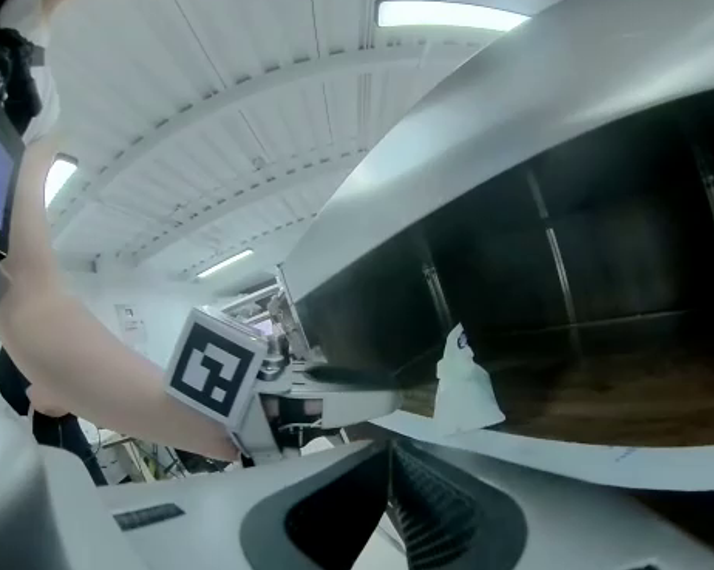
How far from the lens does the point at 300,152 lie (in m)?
2.627

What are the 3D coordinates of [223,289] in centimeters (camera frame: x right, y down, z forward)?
(-262.7, 3.6, 440.1)

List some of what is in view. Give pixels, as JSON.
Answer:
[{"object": "bag", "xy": [467, 383]}]

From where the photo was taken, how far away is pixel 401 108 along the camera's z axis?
7.452 ft

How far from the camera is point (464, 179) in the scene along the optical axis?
135 millimetres

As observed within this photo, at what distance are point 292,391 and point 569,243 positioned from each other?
528mm

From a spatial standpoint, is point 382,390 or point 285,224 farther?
point 285,224

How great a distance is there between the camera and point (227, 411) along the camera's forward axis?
5.83 inches

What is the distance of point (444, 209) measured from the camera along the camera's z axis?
16.3 centimetres

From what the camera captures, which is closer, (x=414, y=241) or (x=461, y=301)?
(x=414, y=241)

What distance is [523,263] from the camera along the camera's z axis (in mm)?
438

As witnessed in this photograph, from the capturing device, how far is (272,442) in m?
0.157

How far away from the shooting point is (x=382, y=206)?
201mm

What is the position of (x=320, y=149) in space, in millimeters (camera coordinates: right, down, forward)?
(-464, -1624, 2676)

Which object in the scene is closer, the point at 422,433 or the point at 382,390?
the point at 382,390

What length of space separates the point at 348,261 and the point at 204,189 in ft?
10.371

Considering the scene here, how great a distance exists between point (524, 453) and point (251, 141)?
2.900 meters

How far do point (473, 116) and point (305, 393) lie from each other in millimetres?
225
